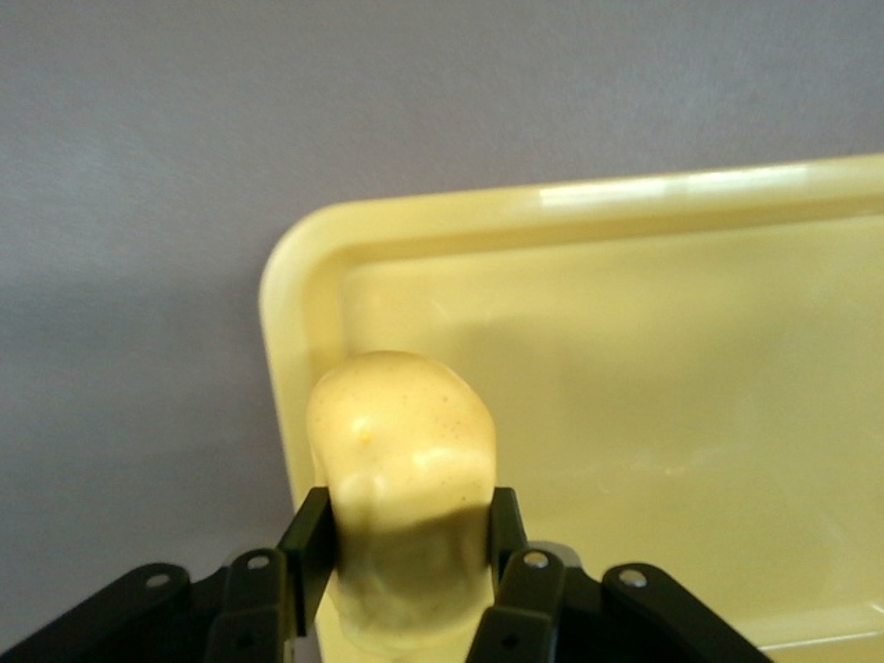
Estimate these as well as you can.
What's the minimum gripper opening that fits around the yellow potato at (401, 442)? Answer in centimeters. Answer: Approx. 4.4 cm
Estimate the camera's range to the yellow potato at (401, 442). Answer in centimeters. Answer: Approx. 13.5 cm
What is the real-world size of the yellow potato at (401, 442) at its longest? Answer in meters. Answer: Approx. 0.075 m
